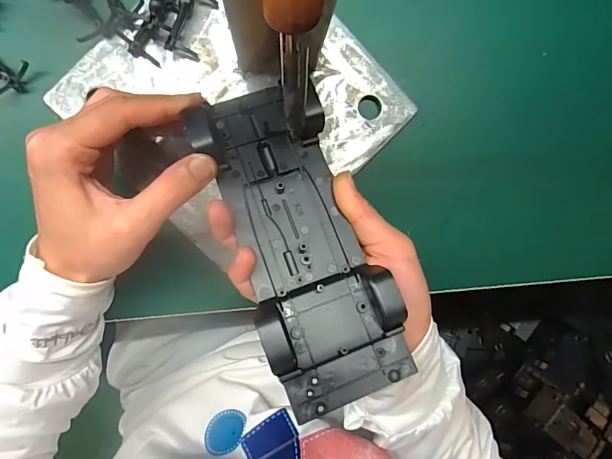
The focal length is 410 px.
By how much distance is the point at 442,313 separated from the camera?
2.811 feet

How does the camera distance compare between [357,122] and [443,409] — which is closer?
[443,409]

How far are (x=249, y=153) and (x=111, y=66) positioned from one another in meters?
0.14

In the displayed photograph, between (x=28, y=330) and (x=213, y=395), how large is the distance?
0.17 metres

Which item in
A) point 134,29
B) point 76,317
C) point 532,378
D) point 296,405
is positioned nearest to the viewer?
point 296,405

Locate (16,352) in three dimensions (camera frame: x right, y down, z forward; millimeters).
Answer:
(-176, 75, 256)

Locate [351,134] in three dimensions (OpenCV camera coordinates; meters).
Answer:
(0.036, -0.073, 0.317)

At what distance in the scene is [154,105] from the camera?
0.774ft

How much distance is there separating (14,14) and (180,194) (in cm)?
20.9

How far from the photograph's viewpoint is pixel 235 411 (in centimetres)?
36.6

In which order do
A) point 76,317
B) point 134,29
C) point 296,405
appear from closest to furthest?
point 296,405, point 76,317, point 134,29

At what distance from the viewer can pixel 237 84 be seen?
306mm

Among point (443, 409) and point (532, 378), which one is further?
point (532, 378)

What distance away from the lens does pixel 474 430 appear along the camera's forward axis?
318mm

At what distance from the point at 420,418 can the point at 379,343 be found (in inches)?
3.05

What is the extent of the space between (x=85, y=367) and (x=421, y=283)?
25.6cm

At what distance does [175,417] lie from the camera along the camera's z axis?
14.70 inches

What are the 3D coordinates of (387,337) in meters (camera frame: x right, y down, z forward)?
(0.045, 0.060, 0.227)

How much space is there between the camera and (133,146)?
0.31 metres

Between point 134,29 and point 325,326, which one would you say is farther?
point 134,29

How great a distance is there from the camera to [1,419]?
0.925 feet

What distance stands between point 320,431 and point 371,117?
234 mm

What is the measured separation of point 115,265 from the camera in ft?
0.80
